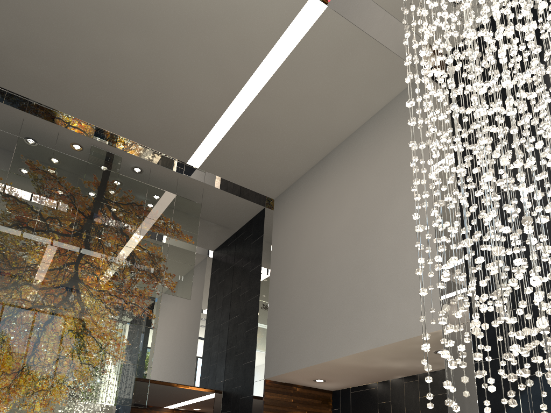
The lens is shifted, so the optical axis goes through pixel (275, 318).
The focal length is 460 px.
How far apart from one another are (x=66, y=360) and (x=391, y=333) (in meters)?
4.04

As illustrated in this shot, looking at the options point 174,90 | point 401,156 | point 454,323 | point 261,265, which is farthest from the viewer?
point 261,265

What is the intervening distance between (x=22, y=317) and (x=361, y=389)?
4.73 m

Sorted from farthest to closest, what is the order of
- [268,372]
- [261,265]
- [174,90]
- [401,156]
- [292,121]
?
1. [261,265]
2. [268,372]
3. [292,121]
4. [174,90]
5. [401,156]

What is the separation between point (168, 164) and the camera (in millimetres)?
7226

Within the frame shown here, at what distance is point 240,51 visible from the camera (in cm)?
524

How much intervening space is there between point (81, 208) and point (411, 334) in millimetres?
4814

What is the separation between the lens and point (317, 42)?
509 centimetres

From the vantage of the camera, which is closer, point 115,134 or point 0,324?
point 0,324

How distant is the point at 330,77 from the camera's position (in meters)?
5.53

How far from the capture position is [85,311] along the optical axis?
6.20 m

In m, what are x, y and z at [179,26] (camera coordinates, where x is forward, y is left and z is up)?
(4.99, 1.03, 3.14)

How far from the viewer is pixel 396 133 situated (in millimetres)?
5584

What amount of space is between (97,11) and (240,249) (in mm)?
4474

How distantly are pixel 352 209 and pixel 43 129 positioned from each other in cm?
453

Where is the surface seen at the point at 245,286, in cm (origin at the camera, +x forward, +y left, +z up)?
(818, 53, 55)

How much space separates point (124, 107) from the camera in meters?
6.13

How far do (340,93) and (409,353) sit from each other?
3.30m

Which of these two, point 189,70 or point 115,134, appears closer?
point 189,70

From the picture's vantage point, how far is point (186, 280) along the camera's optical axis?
23.5 ft

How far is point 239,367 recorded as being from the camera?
7.71 m

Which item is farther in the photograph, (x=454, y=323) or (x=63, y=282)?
(x=63, y=282)

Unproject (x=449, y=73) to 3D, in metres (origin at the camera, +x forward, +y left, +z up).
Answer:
(2.77, -1.04, 1.46)
